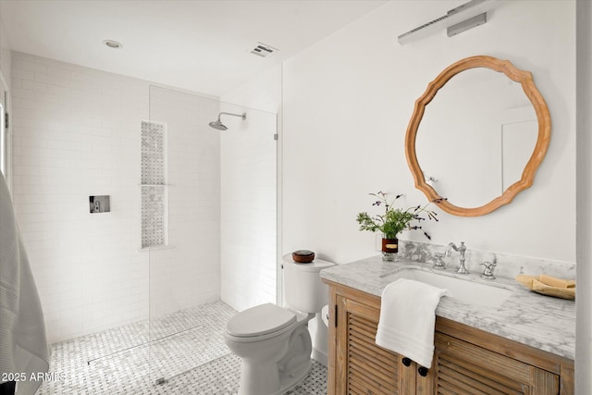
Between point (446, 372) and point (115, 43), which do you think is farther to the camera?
point (115, 43)

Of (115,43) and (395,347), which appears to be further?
(115,43)

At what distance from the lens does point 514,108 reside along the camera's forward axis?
137 cm

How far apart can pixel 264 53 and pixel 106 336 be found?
3.03 m

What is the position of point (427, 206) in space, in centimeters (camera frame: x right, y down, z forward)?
(76, 5, 168)

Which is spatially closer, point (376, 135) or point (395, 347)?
point (395, 347)

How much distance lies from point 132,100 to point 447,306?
332 centimetres

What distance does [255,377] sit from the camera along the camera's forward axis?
6.21ft

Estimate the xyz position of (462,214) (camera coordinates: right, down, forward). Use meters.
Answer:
(0.87, 0.09, 1.52)

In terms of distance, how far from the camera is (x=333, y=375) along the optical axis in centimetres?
150

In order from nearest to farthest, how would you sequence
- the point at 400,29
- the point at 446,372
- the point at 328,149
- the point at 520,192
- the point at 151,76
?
the point at 446,372
the point at 520,192
the point at 400,29
the point at 328,149
the point at 151,76

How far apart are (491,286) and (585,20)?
1150 millimetres

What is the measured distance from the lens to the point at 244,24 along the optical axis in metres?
2.11

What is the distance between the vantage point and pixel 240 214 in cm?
264

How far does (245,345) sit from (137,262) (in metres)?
1.88

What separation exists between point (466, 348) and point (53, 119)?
3460 millimetres

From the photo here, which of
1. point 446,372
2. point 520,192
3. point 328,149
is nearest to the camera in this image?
point 446,372

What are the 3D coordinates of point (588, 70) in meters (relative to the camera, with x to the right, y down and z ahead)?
(0.49, -0.21, 0.49)

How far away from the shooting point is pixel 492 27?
1.43 m

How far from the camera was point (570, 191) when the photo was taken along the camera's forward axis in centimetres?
122

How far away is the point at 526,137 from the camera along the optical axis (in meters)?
1.34

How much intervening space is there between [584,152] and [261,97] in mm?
2765

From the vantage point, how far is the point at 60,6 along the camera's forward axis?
188 cm
